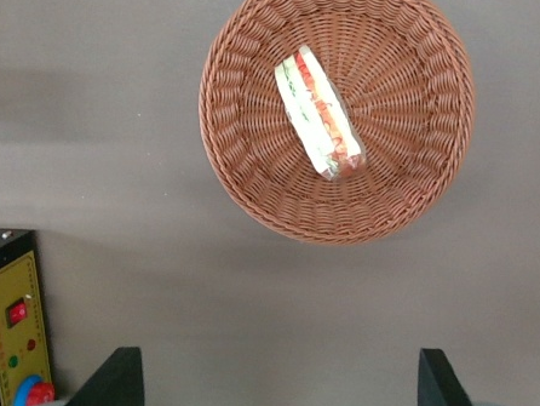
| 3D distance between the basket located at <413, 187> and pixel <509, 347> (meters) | 0.277 |
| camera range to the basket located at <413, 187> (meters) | 0.528 |
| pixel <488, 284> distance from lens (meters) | 0.584 |
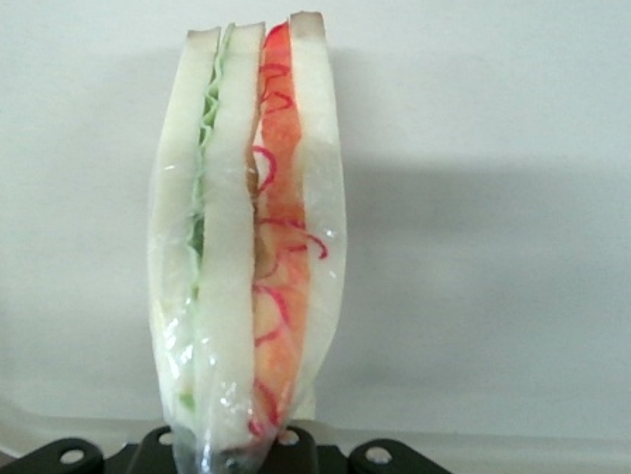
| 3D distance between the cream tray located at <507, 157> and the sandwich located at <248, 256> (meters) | 0.155 |
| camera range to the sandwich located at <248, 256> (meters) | 0.128 |
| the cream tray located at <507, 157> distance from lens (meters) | 0.241 |
